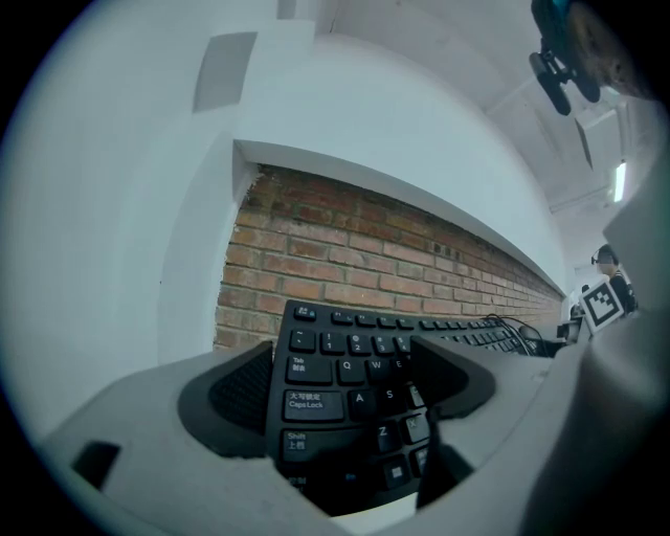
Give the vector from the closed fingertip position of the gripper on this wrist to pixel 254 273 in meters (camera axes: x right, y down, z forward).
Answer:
(-0.239, -0.034, 0.297)

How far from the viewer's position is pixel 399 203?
21.74 inches

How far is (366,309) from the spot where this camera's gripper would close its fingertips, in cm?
38.1

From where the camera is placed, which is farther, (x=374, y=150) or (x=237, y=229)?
(x=237, y=229)

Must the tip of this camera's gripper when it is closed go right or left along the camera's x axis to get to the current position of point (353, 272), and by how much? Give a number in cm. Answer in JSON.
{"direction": "right", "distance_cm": 3.6}

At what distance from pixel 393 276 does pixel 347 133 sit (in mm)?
450

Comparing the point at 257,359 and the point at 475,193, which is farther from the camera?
the point at 475,193

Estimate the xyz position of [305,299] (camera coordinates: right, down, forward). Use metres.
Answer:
(-0.094, 0.093, 0.433)

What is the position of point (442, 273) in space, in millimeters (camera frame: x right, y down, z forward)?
(411, 28, 564)

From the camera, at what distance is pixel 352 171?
39.4cm

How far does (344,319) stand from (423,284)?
52.4cm

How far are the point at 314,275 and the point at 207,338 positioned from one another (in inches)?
13.64

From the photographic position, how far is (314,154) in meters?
0.347

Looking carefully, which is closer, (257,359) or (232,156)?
(257,359)

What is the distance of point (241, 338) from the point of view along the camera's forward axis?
0.372 metres

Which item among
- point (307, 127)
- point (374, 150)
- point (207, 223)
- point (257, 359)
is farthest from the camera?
point (374, 150)

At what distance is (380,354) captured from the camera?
0.096 metres

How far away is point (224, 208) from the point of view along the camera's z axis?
0.352m

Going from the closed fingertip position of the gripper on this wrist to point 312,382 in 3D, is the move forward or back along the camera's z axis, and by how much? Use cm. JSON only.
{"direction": "back", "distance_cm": 3.6}

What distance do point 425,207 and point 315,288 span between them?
46.1 cm

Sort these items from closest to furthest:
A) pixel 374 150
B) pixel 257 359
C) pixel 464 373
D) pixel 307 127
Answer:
pixel 464 373 < pixel 257 359 < pixel 307 127 < pixel 374 150

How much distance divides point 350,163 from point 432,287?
505 mm

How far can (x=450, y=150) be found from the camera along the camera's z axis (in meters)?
0.442

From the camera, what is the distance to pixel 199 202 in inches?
10.16

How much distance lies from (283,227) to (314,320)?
1.308ft

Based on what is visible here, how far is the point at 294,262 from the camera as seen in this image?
0.438 metres

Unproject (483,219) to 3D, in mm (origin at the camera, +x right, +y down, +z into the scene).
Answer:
(561, -185, 476)
